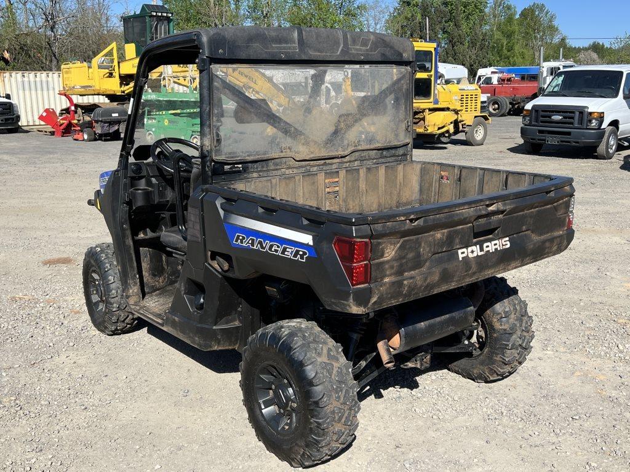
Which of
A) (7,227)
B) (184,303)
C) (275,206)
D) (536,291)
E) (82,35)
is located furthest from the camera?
(82,35)

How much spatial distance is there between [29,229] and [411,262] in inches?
283

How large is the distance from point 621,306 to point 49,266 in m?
5.81

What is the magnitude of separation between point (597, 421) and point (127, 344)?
3418 millimetres

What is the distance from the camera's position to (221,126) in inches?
155

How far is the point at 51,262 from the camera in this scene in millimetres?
7473

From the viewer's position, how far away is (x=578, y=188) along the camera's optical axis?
12.0 m

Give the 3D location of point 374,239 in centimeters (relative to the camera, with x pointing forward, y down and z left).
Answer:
(315, 2, -28)

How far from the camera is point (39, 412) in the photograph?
166 inches

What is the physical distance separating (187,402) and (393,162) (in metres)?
2.24

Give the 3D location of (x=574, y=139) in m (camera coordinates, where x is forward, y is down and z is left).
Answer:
(15.77, -2.27, -6.13)

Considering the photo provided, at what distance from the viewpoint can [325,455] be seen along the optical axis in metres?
3.52

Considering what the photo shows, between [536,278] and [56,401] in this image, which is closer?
[56,401]

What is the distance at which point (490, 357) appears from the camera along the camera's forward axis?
4.49m

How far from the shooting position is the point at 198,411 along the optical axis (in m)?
4.22

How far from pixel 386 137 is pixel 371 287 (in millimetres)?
1960

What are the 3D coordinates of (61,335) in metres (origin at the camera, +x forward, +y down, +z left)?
(5.43, 0.81, 2.05)

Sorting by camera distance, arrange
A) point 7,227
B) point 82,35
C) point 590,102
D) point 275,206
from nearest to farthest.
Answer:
point 275,206, point 7,227, point 590,102, point 82,35

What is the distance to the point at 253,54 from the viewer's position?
3.98 meters

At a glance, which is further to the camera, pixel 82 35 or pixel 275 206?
pixel 82 35

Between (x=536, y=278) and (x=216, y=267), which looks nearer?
(x=216, y=267)

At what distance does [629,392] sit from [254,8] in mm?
37918

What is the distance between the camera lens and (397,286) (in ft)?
10.8
